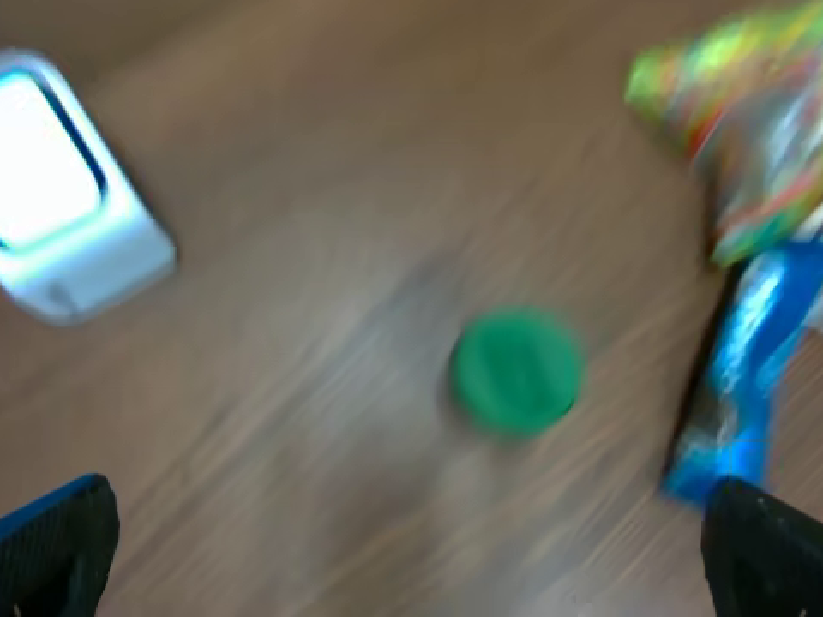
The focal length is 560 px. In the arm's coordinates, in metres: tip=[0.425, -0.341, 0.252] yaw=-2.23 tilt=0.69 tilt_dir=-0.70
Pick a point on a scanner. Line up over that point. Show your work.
Scanner: pixel (23, 172)
Spot straight below the gripper: (384, 461)
Offset right in the image: about -0.204 m
Offset up in the image: about 0.154 m
Image right, in the arm's axes = (cos(yaw), sin(yaw)) = (cos(-2.23), sin(-2.23)) = (-0.612, -0.790)
Image up, in the arm's axes = (-sin(yaw), cos(yaw)) = (0.790, -0.612)
Move = offset right * image right + offset up * image up = -0.204 * (-0.612, -0.790) + 0.154 * (0.790, -0.612) = (0.247, 0.067) m
Goal = tip + move = (0.425, -0.341) + (0.247, 0.067) = (0.672, -0.274) m
Length of the move = sqrt(0.247^2 + 0.067^2) = 0.256 m
Lined up already (within 0.02 m)? 0.256 >= 0.02, so no
